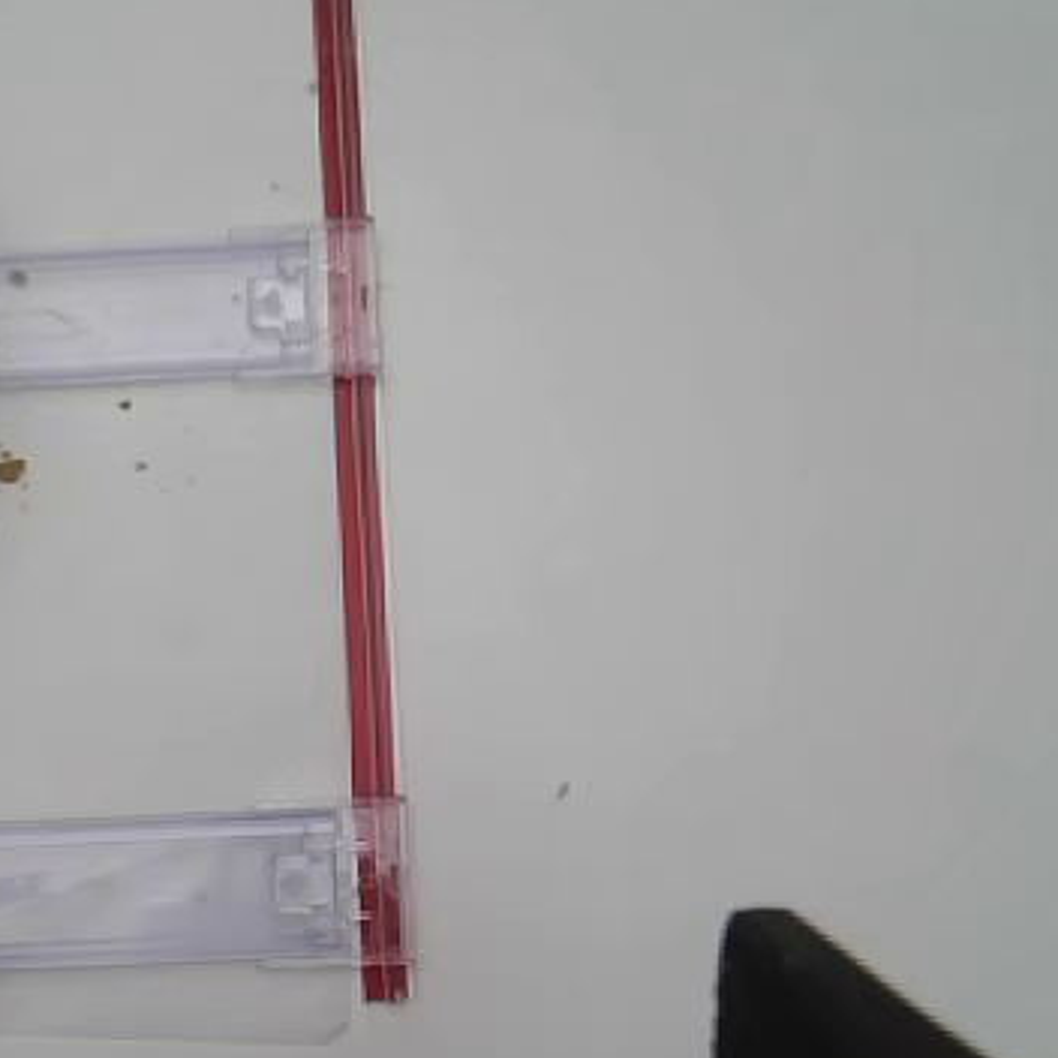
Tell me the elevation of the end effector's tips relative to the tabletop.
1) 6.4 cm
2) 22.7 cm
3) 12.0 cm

2)

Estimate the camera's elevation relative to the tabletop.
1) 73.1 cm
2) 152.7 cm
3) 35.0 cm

3)

